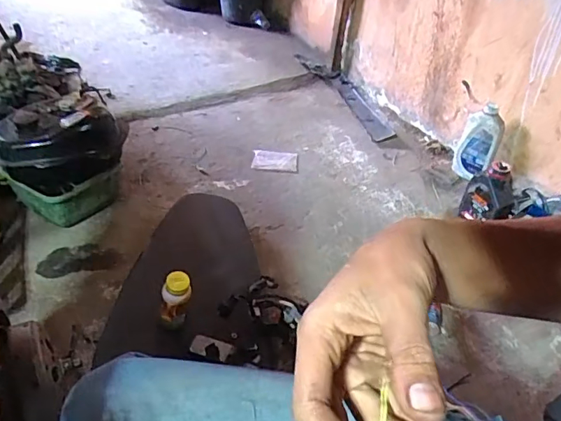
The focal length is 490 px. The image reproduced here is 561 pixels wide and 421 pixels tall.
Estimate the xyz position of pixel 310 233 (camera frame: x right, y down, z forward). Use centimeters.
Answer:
(8.1, 6.2, 130.2)

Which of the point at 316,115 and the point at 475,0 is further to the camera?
the point at 316,115

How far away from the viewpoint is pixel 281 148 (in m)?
1.606

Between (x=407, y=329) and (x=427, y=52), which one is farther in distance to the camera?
(x=427, y=52)

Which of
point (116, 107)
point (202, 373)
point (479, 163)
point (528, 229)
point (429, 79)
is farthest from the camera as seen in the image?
point (116, 107)

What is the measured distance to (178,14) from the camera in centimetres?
246.3

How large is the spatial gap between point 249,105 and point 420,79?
24.47 inches

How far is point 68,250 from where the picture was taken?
1.204 meters

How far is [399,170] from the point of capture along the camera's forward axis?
1536mm

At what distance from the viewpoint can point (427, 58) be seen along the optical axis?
1573mm

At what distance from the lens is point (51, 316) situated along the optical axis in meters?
1.037

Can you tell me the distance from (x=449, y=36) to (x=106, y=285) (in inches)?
47.19

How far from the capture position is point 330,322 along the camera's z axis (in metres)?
0.259

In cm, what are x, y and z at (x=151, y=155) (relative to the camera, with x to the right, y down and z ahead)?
(-40.8, -17.4, 155.3)

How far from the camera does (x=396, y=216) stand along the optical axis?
53.98 inches

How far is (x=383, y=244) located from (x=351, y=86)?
1726 millimetres

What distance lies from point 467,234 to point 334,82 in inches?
66.60

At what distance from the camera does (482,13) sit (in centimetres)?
133.8

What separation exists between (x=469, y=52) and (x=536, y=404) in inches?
38.72

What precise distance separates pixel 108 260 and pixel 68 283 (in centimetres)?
10.7

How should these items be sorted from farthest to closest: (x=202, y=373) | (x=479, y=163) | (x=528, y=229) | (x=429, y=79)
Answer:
(x=429, y=79), (x=479, y=163), (x=202, y=373), (x=528, y=229)

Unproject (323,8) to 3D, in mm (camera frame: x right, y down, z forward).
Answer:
(172, -816, 1981)

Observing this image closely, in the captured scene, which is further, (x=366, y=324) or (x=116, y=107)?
(x=116, y=107)
